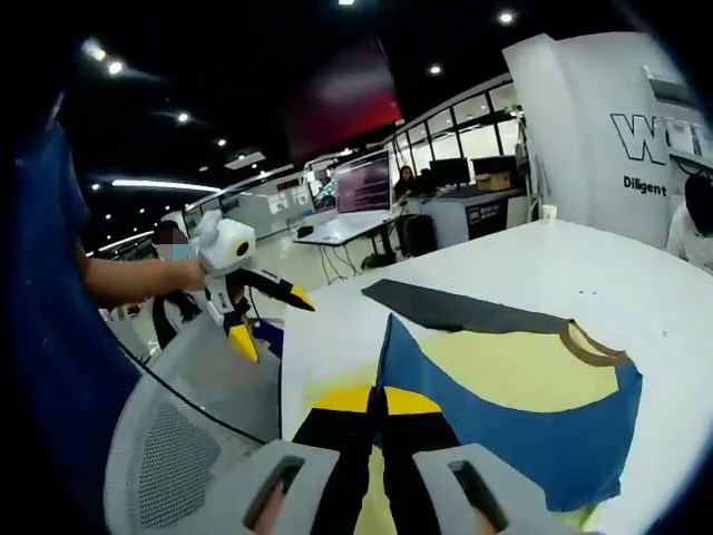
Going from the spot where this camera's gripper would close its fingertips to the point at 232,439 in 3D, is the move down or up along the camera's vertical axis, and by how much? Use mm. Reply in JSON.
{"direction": "down", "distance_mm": 129}

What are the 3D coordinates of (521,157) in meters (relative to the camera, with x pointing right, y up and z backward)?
(1.646, 1.296, -1.867)

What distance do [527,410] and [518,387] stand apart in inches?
1.70

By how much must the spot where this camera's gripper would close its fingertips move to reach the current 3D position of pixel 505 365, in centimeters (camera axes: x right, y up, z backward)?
(17.9, -6.3, -14.2)

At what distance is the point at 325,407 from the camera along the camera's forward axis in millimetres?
83

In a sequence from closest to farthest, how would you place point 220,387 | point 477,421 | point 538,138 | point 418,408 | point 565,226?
point 418,408 < point 477,421 < point 220,387 < point 565,226 < point 538,138

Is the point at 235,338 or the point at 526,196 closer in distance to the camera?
the point at 235,338

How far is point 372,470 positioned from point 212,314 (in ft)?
0.880

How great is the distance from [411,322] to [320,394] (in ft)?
0.695

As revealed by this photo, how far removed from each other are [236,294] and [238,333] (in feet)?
0.310

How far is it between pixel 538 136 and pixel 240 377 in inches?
114.34

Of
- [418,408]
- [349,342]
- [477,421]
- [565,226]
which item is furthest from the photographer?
[565,226]

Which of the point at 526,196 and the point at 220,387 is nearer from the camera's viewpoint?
the point at 220,387

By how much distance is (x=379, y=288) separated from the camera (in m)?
0.600

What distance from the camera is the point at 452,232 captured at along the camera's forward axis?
7.628 feet

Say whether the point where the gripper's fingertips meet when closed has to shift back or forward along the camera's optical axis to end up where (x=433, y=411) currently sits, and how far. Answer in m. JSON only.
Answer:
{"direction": "back", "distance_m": 0.048}

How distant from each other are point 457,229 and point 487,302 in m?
2.027

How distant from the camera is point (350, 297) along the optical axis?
23.39 inches

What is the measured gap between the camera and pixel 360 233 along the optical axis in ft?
2.357

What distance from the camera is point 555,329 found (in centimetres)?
28.7

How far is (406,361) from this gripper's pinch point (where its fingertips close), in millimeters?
21

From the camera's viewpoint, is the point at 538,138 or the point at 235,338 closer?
the point at 235,338

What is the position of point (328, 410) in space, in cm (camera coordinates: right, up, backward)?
(-1.5, -5.1, -8.1)

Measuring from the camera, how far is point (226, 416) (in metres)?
0.214

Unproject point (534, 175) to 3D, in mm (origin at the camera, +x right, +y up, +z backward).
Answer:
(1729, 1076, -1819)

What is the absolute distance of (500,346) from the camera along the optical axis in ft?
1.003

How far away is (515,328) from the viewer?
0.328 meters
